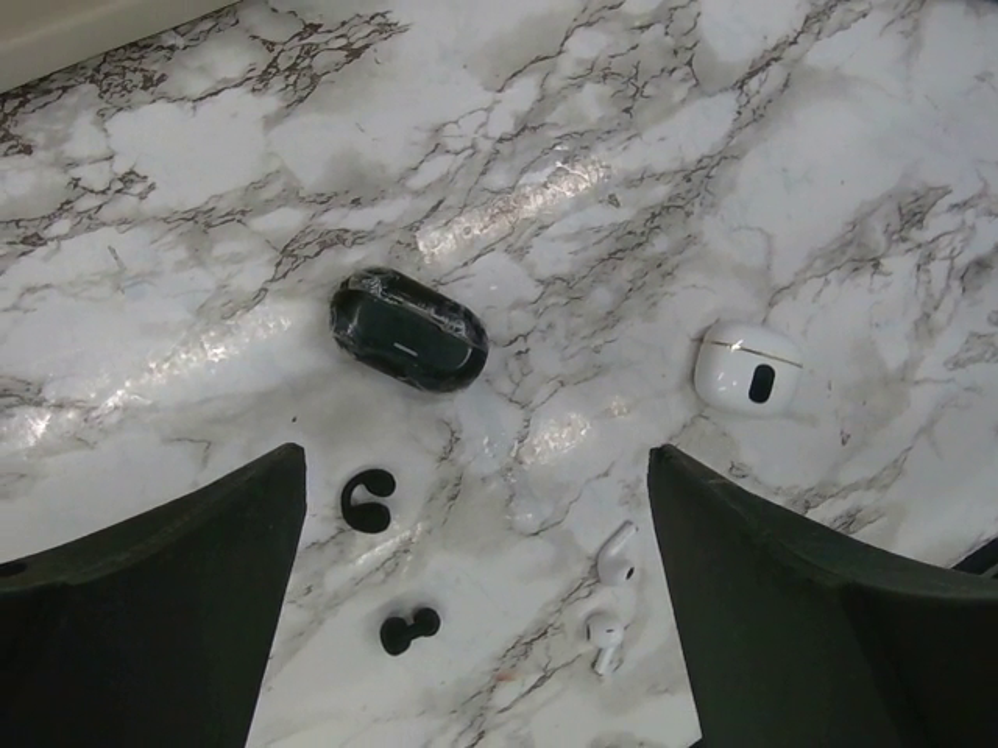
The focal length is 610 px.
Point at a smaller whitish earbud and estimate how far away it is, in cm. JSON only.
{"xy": [615, 564], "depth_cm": 29.2}
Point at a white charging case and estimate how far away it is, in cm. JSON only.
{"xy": [750, 366], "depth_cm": 28.6}
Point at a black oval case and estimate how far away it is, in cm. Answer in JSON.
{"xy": [396, 326], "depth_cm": 23.9}
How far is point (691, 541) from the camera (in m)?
0.115
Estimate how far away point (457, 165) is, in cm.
26.7
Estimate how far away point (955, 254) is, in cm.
34.5
